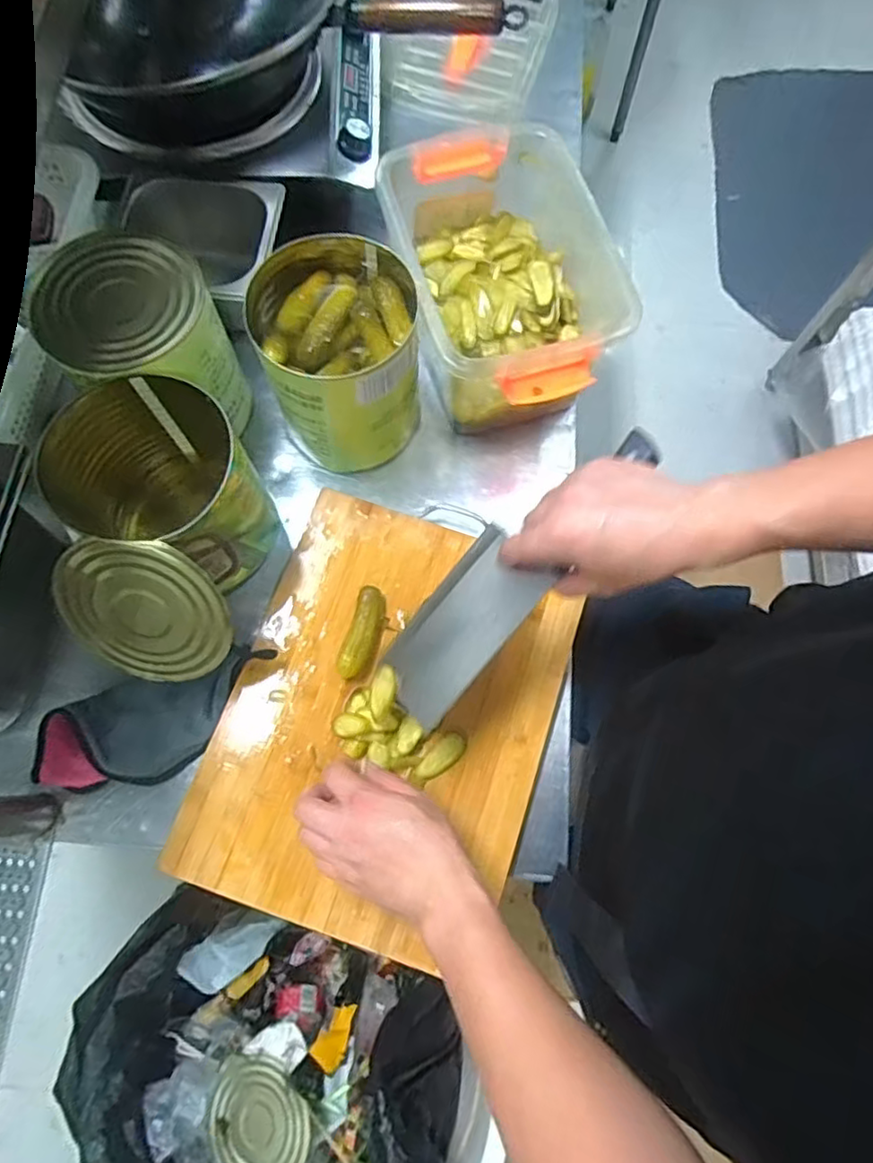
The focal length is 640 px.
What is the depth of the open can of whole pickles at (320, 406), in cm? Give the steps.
Opposite edges: (332, 234), (332, 473)
Real size: about 24.0 cm
Apparent size = 473 - 234 = 239 px
Distance = focal length * real size / apparent size = 640 * 24.0 / 239 = 64.3 cm
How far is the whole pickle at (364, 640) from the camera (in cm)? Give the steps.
Opposite edges: (379, 589), (348, 683)
Real size: about 9.6 cm
Apparent size = sqrt((379 - 348)^2 + (683 - 589)^2) = 99 px
Distance = focal length * real size / apparent size = 640 * 9.6 / 99 = 62.1 cm
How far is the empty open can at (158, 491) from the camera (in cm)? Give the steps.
Opposite edges: (44, 430), (280, 525)
Real size: about 23.3 cm
Apparent size = sqrt((280 - 44)^2 + (525 - 430)^2) = 254 px
Distance = focal length * real size / apparent size = 640 * 23.3 / 254 = 58.7 cm
